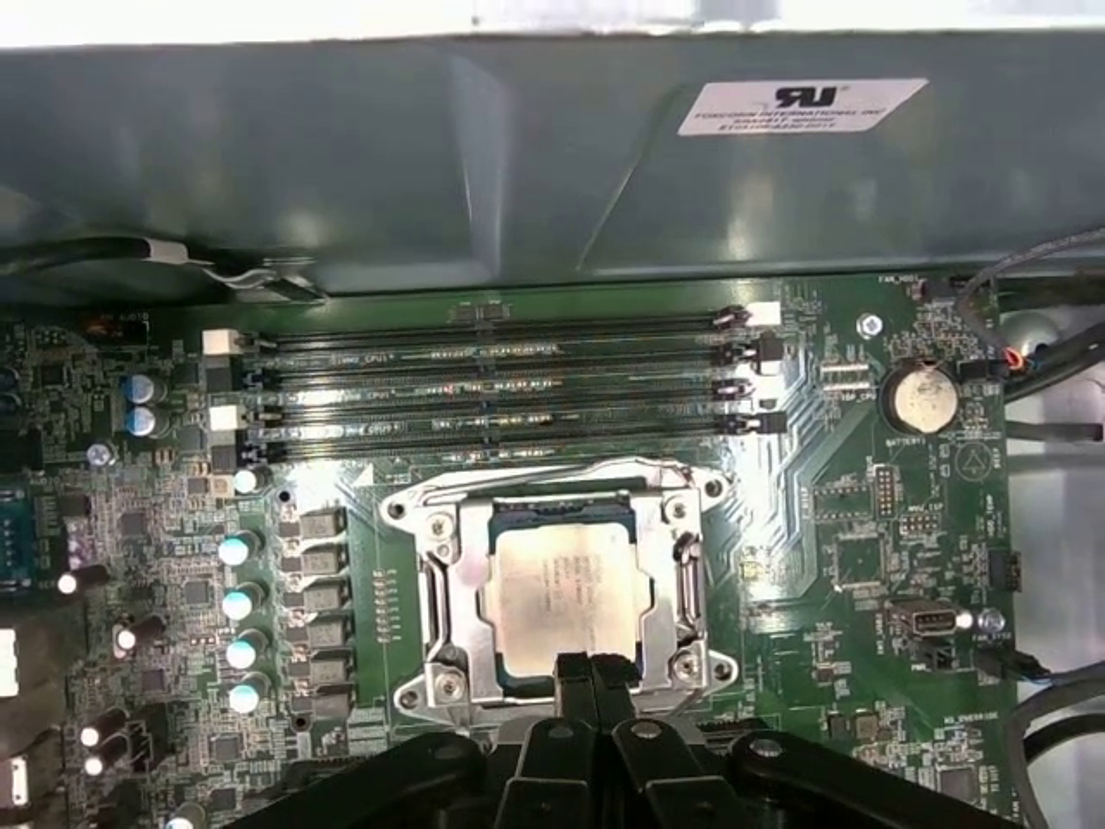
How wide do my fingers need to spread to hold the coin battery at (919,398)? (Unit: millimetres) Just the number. 24
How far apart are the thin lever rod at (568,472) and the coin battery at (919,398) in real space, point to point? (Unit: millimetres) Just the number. 108
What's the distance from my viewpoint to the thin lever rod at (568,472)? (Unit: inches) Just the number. 7.9
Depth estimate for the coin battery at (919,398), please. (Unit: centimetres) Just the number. 20.5
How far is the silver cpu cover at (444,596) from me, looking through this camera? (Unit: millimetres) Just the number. 196
